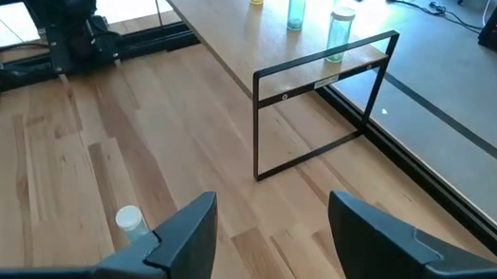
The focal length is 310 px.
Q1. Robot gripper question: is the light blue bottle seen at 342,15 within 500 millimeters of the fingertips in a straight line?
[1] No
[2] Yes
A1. [2] Yes

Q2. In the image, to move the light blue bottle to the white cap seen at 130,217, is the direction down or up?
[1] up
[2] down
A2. [2] down

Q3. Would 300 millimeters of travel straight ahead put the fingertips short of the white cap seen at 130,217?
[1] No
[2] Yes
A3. [1] No

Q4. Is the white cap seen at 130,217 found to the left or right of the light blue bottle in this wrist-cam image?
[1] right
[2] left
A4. [2] left

